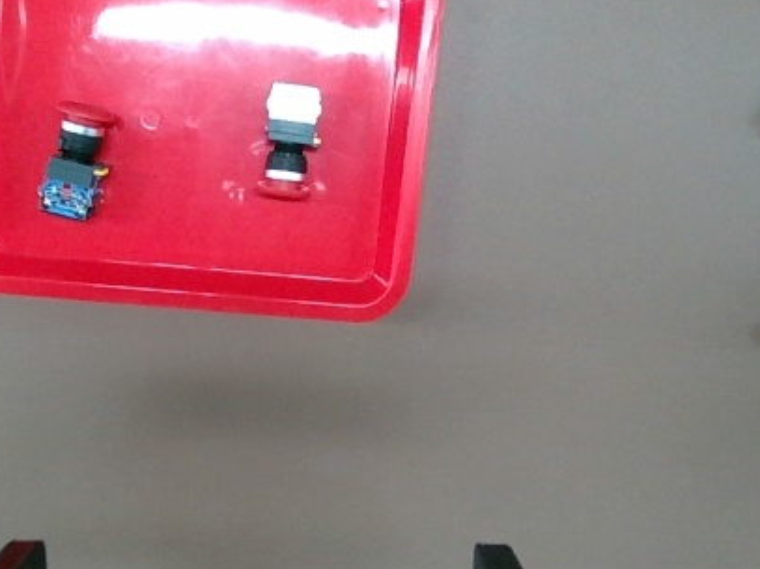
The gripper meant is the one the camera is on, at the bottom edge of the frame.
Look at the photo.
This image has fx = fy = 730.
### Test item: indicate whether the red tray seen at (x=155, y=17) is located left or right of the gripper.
left

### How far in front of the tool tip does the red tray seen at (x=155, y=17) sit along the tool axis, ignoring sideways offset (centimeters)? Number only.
36.1

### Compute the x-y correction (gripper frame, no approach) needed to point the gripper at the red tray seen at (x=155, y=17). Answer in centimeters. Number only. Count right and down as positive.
(-9.7, -22.0)

